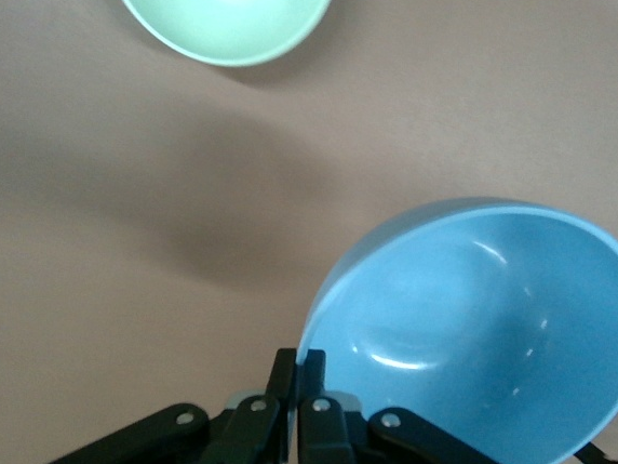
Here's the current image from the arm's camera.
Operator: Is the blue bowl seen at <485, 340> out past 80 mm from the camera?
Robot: yes
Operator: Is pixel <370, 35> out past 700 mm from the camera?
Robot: no
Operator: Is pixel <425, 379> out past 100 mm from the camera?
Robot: yes
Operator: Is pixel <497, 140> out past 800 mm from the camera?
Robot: no
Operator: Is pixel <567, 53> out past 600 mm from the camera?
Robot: no
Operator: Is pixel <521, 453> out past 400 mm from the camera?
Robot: no
